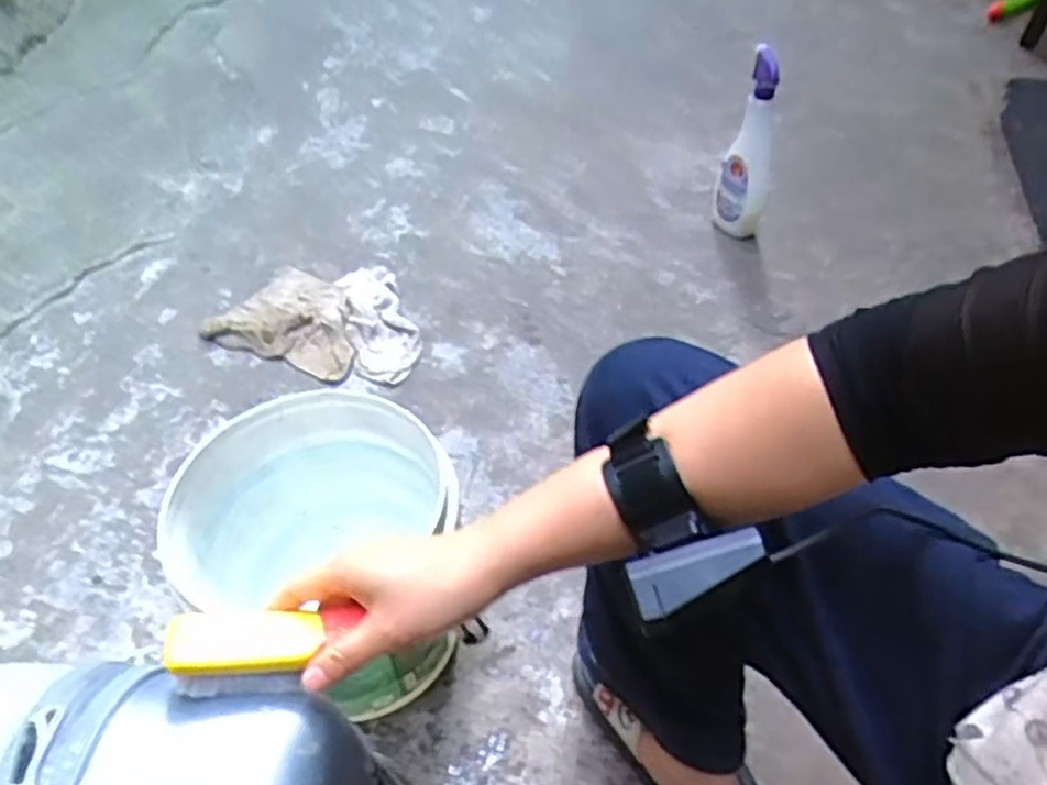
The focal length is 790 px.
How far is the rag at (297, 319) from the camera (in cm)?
125.0
